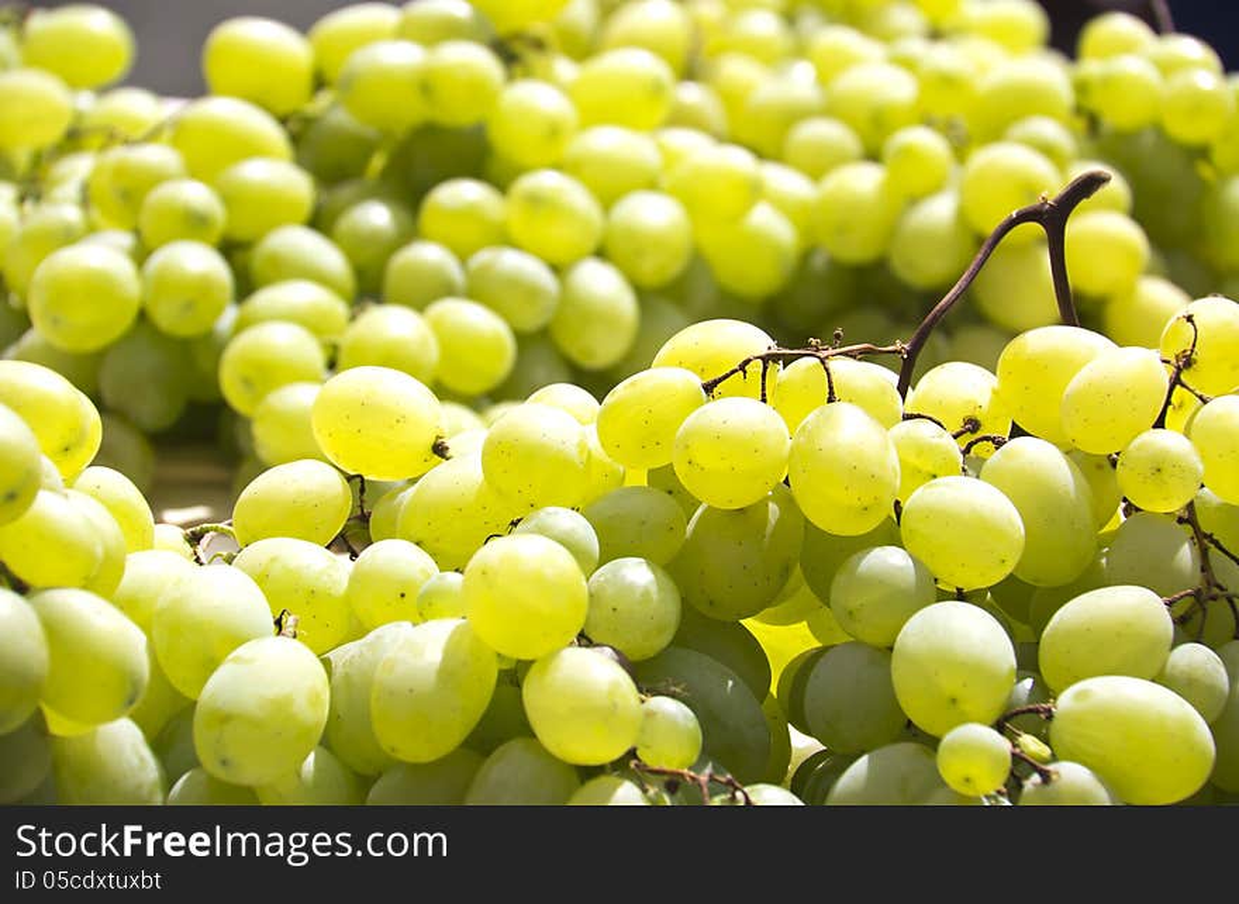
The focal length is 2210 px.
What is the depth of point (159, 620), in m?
0.31
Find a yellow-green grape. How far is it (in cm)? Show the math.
Location: (1134, 738)
Opposite edges: (1055, 701), (1210, 772)
Size in the image = sqrt((1210 - 1055)**2 + (772 - 701)**2) = 170 px
Actual size ~ 2.3 cm
Depth = focal length * actual size / size in the image = 2210 * 2.3 / 170 = 29.9 cm
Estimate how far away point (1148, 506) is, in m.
0.33
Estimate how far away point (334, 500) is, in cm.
37.2
